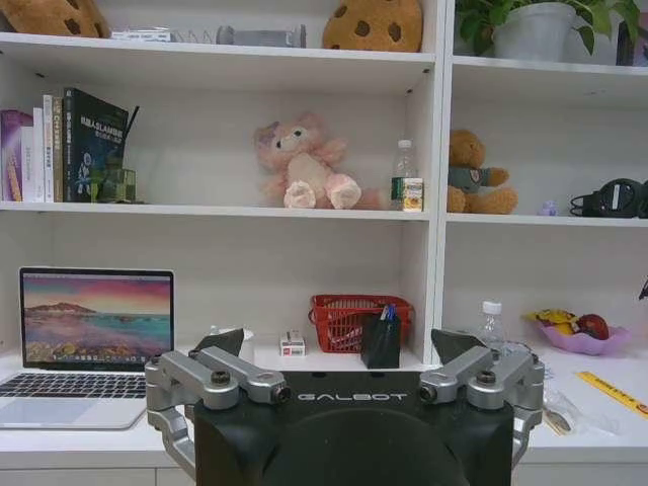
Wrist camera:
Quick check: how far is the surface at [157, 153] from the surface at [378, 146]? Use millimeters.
roughly 604 mm

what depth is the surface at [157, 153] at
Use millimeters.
roughly 1073 mm

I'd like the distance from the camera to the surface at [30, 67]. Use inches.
roughly 37.0 in

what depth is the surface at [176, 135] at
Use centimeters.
roughly 107.2 cm

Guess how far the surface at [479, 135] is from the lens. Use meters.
roughly 1.117 m

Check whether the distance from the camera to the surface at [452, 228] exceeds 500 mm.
yep

